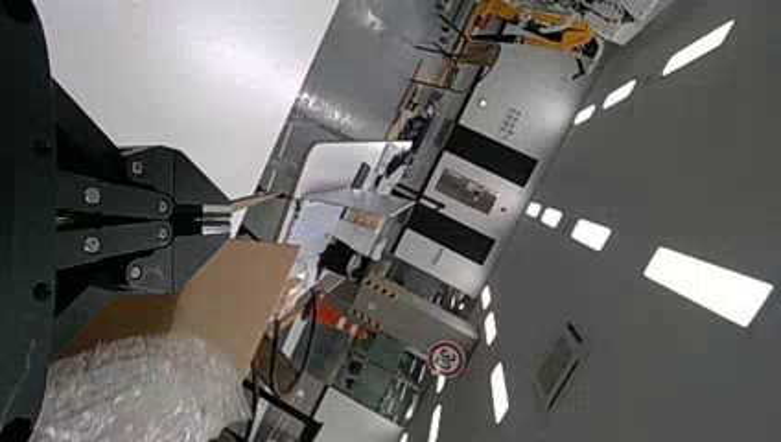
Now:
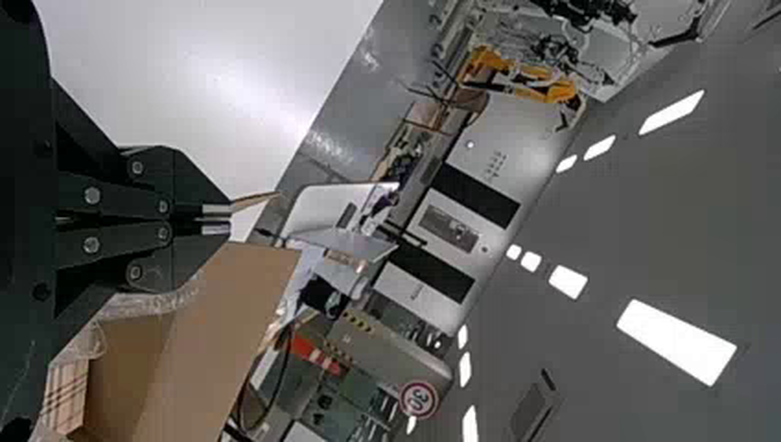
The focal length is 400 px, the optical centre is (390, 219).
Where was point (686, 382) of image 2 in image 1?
[718, 324]
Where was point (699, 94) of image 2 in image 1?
[728, 25]
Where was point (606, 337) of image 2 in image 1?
[634, 287]
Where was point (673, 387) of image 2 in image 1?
[705, 331]
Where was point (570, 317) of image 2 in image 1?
[594, 270]
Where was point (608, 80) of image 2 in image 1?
[628, 17]
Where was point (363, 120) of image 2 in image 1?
[371, 83]
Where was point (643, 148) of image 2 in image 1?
[666, 90]
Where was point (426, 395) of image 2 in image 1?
[453, 354]
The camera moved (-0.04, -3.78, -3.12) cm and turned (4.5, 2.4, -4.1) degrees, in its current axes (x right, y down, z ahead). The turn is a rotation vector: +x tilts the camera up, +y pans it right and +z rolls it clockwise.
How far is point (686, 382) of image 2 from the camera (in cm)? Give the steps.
In image 1: (718, 324)
Lens distortion: small
Without the rotation = (718, 324) rotated by (-4.5, -2.4, 4.1) degrees = (690, 377)
Parallax in y = 377 - 382 = -5 px, too small to triangulate
Depth by eye ≈ 234.9 cm
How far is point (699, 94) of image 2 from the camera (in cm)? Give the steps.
In image 1: (728, 25)
Lens distortion: small
Without the rotation = (728, 25) rotated by (-4.5, -2.4, 4.1) degrees = (701, 90)
Parallax in y = 90 - 94 = -4 px, too small to triangulate
Depth by eye ≈ 441.2 cm
